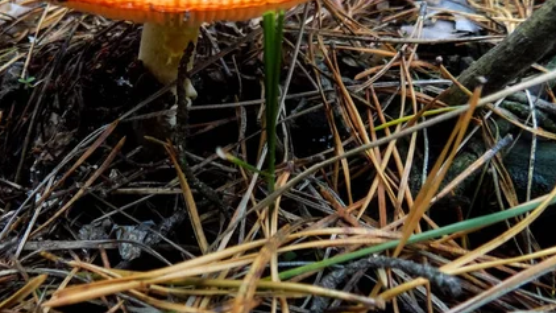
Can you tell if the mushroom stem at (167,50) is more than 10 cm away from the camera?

yep

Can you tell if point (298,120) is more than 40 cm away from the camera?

nope

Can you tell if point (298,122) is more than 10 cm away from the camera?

yep

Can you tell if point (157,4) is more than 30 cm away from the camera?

nope

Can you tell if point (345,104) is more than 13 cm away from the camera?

yep

